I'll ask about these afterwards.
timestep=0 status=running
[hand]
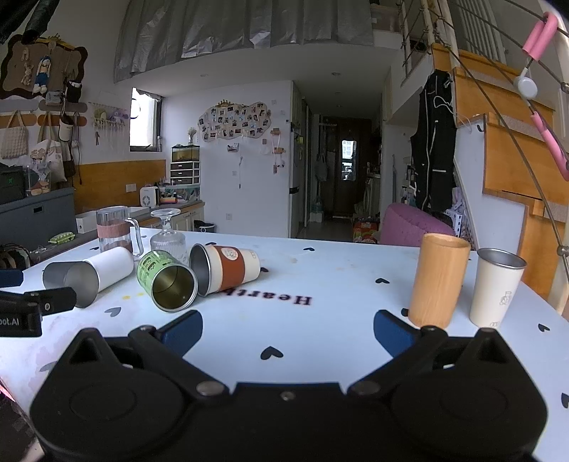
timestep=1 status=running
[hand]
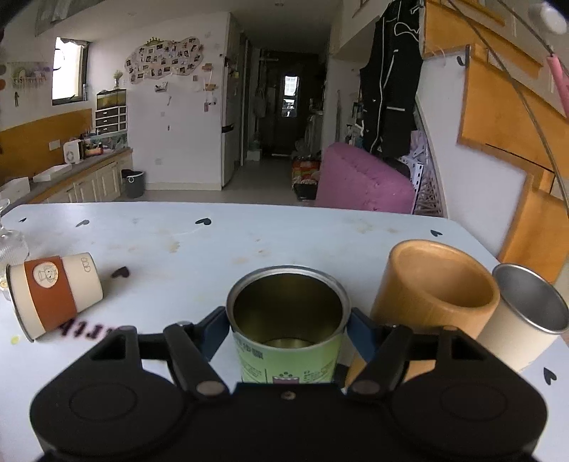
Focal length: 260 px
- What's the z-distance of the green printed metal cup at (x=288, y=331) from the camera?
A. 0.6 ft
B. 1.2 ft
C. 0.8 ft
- A
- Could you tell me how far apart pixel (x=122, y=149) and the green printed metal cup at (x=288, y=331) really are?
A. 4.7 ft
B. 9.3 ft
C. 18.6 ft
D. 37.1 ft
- B
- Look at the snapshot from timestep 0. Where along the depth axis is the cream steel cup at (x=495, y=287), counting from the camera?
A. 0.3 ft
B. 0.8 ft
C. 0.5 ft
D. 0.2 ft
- B
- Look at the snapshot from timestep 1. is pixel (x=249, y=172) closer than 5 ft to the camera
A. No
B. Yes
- A
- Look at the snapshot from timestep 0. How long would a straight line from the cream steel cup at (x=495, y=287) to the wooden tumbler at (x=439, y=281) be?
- 0.3 ft
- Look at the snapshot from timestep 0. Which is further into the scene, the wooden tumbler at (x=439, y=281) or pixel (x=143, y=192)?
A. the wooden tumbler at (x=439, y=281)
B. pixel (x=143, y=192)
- B
